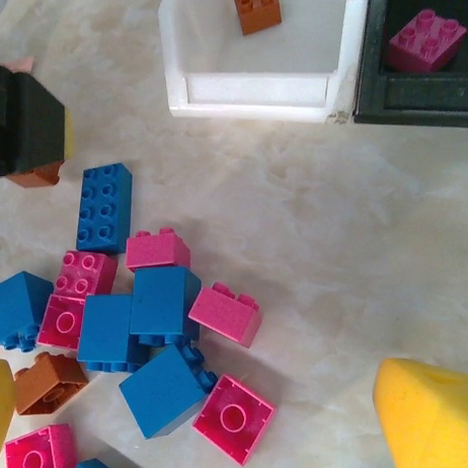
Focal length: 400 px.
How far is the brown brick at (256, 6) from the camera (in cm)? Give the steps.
Actual size ≈ 3.2 cm
Opposite edges: (237, 11), (279, 1)
Size in the image = √((279 − 237)² + (11 − 1)²) = 43 px
Depth = focal length × actual size / size in the image = 400 × 3.2 / 43 = 29.8 cm
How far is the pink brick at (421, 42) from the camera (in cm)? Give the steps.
Actual size ≈ 3.9 cm
Opposite edges: (397, 32), (453, 56)
Size in the image = √((453 − 397)² + (56 − 32)²) = 61 px
Depth = focal length × actual size / size in the image = 400 × 3.9 / 61 = 25.6 cm
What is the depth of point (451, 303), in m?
0.209
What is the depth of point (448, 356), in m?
0.201
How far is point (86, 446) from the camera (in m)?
0.239
